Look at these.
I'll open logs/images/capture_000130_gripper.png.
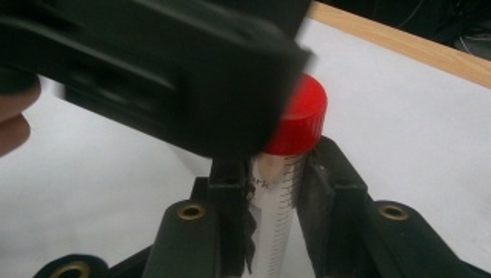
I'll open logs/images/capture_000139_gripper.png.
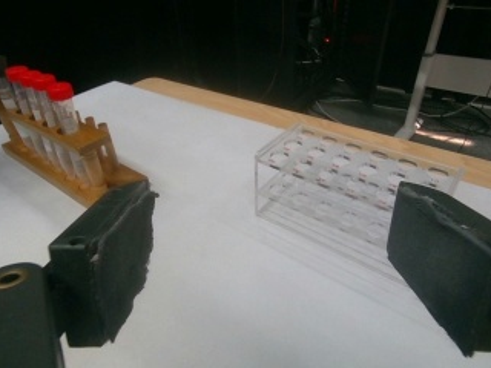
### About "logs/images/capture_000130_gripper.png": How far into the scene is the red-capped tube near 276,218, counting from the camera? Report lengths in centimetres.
approx. 10.9 cm

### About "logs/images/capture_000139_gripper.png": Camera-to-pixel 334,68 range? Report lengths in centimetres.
approx. 212.7 cm

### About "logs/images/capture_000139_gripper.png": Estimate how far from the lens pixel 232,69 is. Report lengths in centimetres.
approx. 163.2 cm

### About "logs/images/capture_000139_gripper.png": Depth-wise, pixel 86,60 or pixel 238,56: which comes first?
pixel 86,60

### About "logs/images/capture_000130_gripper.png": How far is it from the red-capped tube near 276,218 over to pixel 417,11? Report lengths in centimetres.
approx. 154.7 cm

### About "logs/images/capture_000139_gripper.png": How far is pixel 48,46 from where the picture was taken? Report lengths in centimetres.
approx. 108.5 cm

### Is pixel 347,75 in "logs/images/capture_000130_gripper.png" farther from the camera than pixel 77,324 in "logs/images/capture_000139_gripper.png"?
yes

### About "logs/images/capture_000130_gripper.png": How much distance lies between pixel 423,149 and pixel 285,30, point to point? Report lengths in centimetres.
approx. 25.2 cm

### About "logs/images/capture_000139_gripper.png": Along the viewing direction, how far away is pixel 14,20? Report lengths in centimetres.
approx. 96.8 cm

